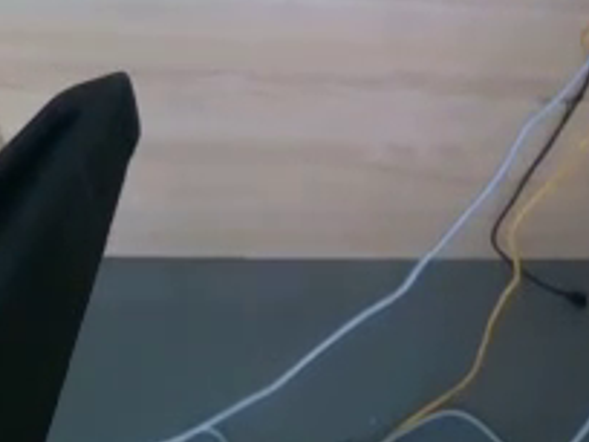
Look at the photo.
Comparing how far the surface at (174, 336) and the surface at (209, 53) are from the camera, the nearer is the surface at (209, 53).
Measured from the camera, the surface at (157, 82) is 39.6 inches away.
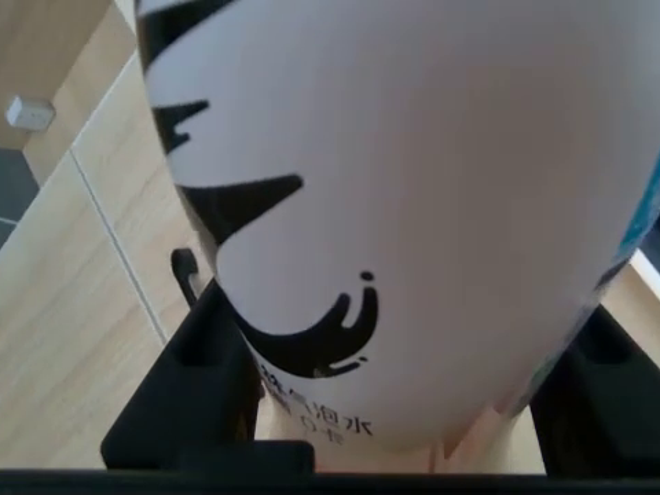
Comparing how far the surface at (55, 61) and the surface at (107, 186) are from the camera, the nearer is the surface at (107, 186).
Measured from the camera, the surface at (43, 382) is 20.3 inches away.
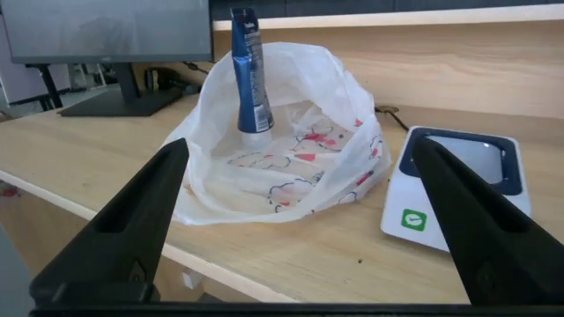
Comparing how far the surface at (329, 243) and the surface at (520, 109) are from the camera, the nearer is the surface at (329, 243).
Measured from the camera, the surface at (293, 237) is 10.6 inches away.
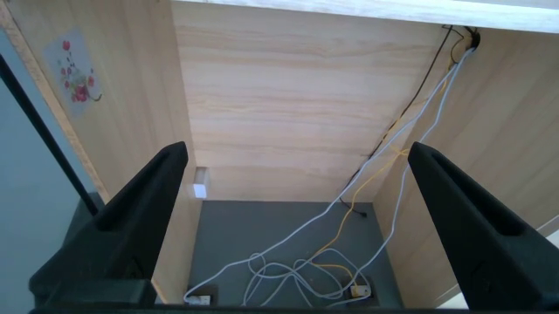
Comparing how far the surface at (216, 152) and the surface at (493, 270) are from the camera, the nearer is the surface at (493, 270).
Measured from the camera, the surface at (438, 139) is 32.8 inches away.
